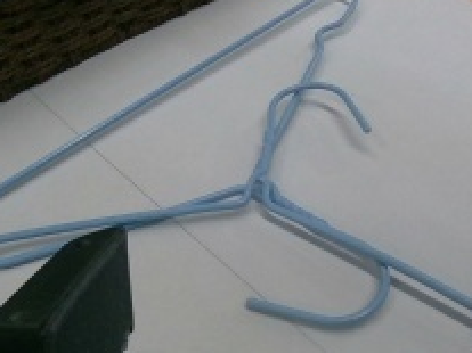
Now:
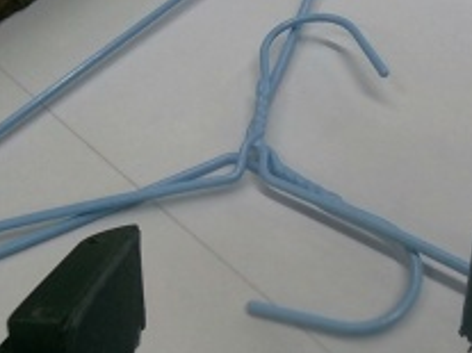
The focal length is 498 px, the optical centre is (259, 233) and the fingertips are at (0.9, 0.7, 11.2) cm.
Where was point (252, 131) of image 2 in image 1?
[258, 170]
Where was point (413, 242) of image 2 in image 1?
[384, 258]
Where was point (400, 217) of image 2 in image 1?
[375, 239]
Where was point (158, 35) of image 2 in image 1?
[185, 93]
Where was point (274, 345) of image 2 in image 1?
[265, 332]
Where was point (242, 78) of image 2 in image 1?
[252, 129]
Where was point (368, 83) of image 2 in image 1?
[354, 137]
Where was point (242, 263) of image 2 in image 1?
[244, 269]
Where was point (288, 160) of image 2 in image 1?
[286, 193]
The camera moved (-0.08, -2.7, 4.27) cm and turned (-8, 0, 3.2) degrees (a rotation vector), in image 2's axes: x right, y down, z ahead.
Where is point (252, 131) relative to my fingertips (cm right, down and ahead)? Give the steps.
In image 1: (258, 170)
Lens distortion: small
Corrected for the turn = (258, 170) rotated by (8, 0, -3.2) degrees = (252, 98)
Parallax in y = 98 - 131 = -33 px
Pixels from centre = 98 - 233 = -135 px
Depth = (focal length * move down - pixels from centre * move ahead) / parallax = (498 * (-2.7) - (-135) * 4.27) / (-33) = (-1344.6 - (-576.45)) / (-33) = -768.15 / (-33) = 23.3 cm
Right of the camera = (x - centre x) * depth / focal length = (252 - 259) * 23.3 / 498 = -0.3 cm
Down from the camera = (y - centre y) * depth / focal length = (131 - 233) * 23.3 / 498 = -4.8 cm
Offset = (right, down, depth) - fingertips = (-0.3, -4.8, 23.3) - (0.9, 0.7, 11.2) = (-1.2, -5.5, 12.1) cm
Between the fingers? no
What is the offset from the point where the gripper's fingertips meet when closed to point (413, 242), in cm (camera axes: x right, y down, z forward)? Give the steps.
In image 1: (384, 258)
Lens distortion: small
Corrected for the turn = (384, 258) rotated by (8, 0, -3.2) degrees = (384, 181)
Parallax in y = 181 - 242 = -61 px
Pixels from centre = 181 - 233 = -52 px
Depth = (focal length * move down - pixels from centre * move ahead) / parallax = (498 * (-2.7) - (-52) * 4.27) / (-61) = (-1344.6 - (-222.04)) / (-61) = -1122.56 / (-61) = 18.4 cm
Right of the camera = (x - centre x) * depth / focal length = (413 - 259) * 18.4 / 498 = 5.7 cm
Down from the camera = (y - centre y) * depth / focal length = (242 - 233) * 18.4 / 498 = 0.3 cm
Offset = (right, down, depth) - fingertips = (5.7, 0.3, 18.4) - (0.9, 0.7, 11.2) = (4.8, -0.4, 7.2) cm
Between the fingers? no
